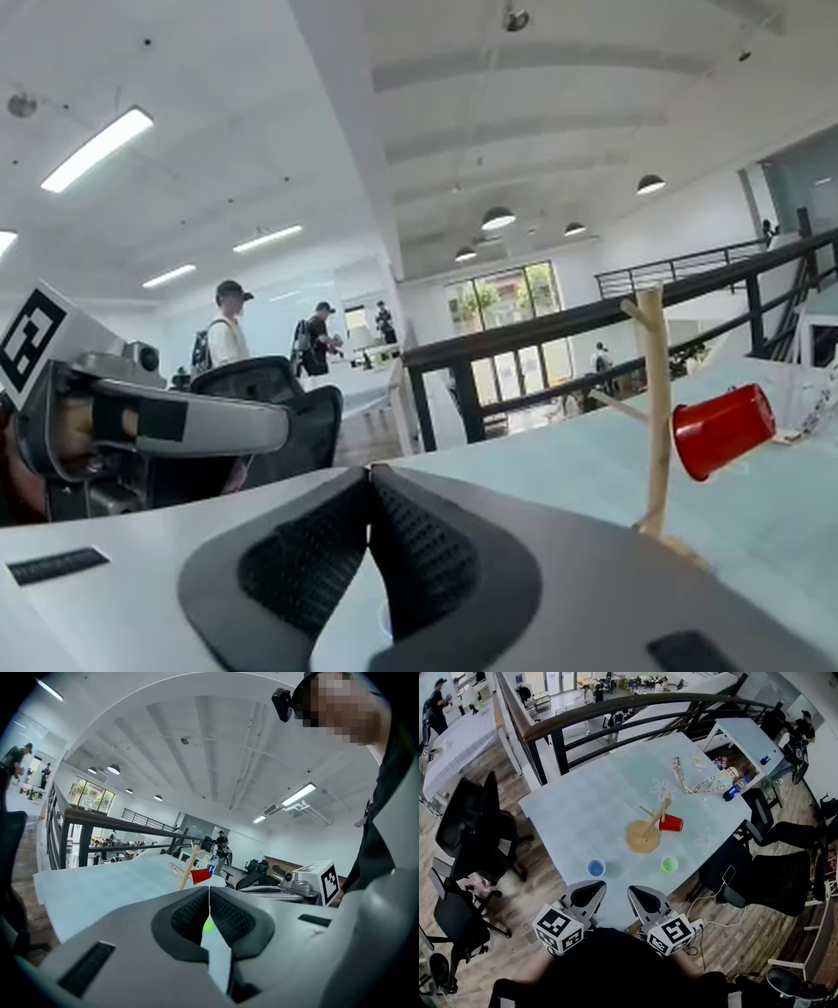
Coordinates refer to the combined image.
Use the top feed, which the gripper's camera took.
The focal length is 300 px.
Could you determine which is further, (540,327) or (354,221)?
(354,221)

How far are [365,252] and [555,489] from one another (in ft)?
18.20

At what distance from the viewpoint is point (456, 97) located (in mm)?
3293

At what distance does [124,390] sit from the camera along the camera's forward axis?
0.10 m

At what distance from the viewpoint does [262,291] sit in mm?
5401

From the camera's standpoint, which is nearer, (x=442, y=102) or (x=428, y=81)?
(x=428, y=81)

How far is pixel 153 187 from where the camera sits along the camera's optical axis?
2875 millimetres

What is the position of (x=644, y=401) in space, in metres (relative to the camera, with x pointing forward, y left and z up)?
(0.729, -0.622, -0.182)

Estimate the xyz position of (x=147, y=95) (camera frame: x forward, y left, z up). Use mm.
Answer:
(1627, 2538, 2352)

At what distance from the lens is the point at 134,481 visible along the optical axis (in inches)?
4.46

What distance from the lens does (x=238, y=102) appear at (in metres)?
2.34

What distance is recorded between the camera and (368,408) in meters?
1.73

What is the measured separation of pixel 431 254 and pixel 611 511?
21.265 feet

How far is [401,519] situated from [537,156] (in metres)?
6.37

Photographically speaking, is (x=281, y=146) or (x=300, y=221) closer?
(x=281, y=146)

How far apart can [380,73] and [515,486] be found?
155.32 inches

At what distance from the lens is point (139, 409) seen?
4.09 inches
